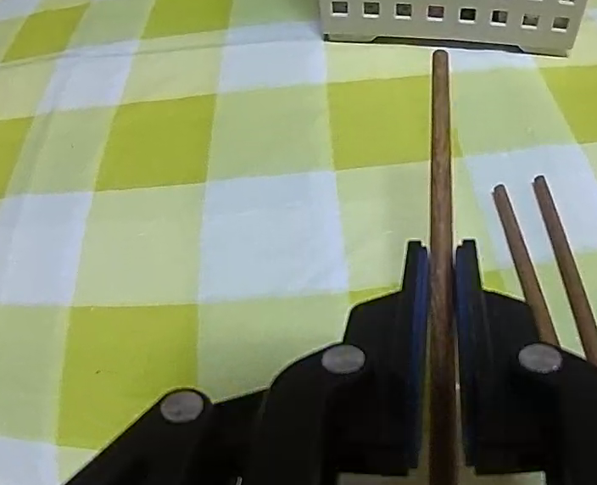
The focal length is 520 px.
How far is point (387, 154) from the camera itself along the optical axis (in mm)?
225

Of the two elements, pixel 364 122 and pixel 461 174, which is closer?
pixel 461 174

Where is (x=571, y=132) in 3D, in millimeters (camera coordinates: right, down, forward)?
(128, -50, 219)

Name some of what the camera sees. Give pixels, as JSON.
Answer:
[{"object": "chopstick", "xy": [441, 166]}]

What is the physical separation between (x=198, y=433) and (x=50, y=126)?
246 millimetres

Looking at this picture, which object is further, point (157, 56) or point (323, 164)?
point (157, 56)

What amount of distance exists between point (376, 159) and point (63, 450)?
0.178m

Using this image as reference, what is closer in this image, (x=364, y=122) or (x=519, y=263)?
(x=519, y=263)

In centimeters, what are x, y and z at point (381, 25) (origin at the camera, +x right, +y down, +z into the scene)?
(4.1, -11.4, 25.7)

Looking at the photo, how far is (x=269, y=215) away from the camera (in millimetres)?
215

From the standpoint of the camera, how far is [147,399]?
0.178m

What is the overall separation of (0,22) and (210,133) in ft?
0.805

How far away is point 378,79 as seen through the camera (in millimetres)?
253

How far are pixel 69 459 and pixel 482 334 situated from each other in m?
0.159

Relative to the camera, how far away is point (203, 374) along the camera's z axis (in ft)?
0.595

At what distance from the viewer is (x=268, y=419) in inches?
2.70

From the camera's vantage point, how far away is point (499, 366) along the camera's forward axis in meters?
0.074

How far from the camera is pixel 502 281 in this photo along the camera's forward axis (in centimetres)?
18.4
